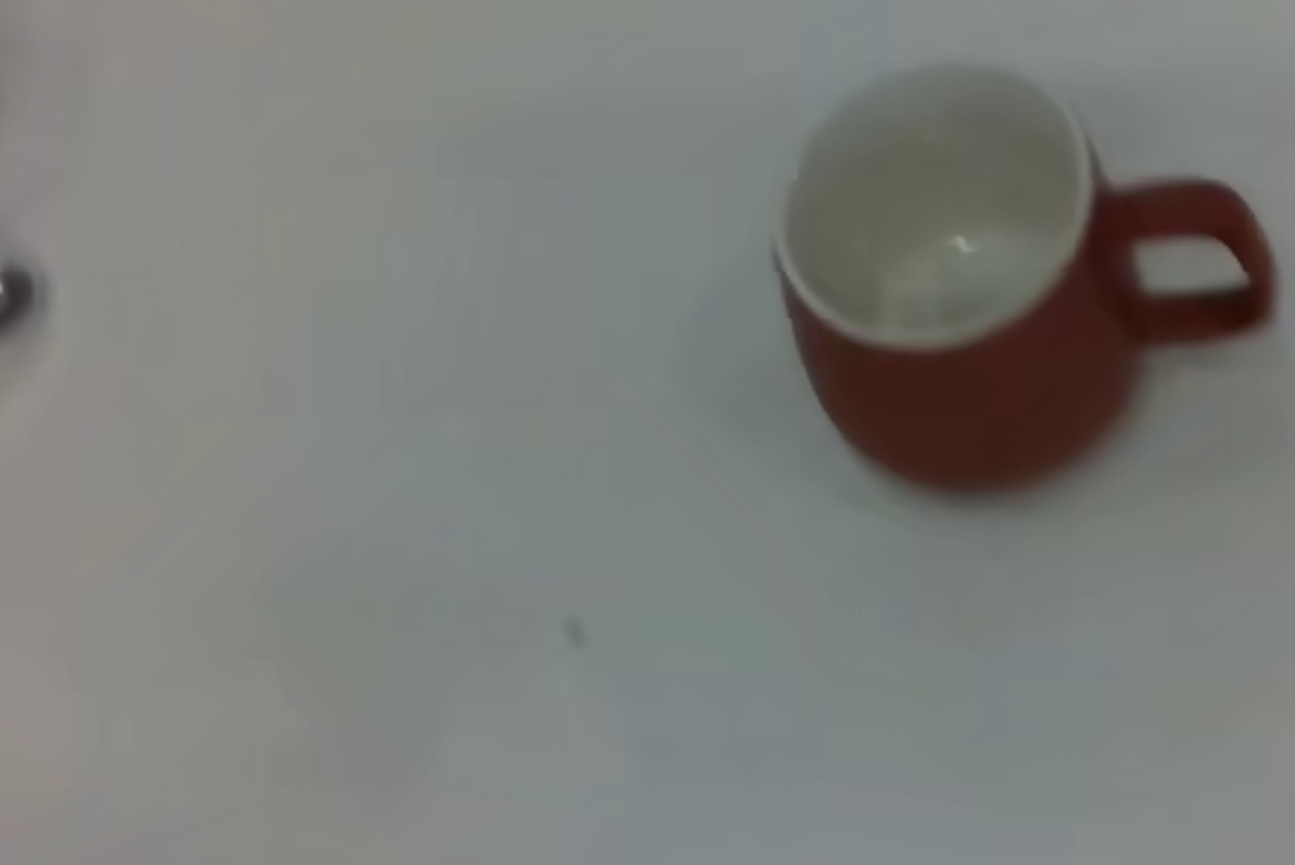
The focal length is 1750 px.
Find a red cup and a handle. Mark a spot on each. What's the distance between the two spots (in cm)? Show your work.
Red cup: pixel (1024, 351), depth ≈ 38.7 cm
Handle: pixel (1175, 206), depth ≈ 41.4 cm
Difference across the image ≈ 5.3 cm
Depth difference = 41.4 - 38.7 = 2.7 cm
Distance = √(difference across the image² + depth difference²) = √(5.3² + 2.7²) = 5.9 cm
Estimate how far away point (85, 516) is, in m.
0.520
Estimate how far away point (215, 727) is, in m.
0.480
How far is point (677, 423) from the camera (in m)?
0.477
